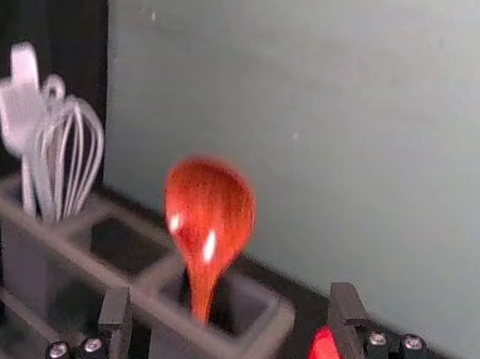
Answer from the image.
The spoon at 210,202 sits 31.2 centimeters from the camera.
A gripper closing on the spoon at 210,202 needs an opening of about 4.7 centimeters.
